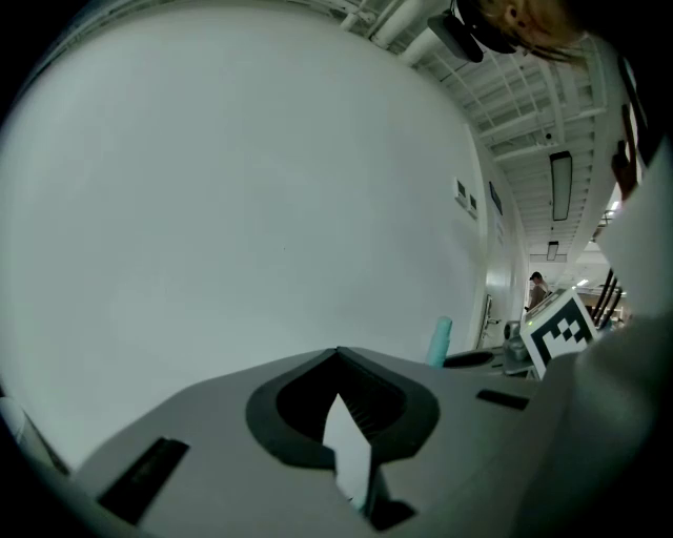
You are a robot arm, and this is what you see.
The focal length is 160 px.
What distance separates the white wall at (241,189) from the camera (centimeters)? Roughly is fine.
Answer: about 20cm
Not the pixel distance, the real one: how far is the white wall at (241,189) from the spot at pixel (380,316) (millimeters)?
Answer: about 338mm
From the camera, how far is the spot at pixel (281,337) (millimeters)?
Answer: about 232mm
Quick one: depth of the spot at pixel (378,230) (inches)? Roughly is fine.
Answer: about 12in
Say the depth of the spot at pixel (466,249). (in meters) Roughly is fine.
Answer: about 0.49m
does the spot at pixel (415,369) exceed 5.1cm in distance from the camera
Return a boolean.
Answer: true
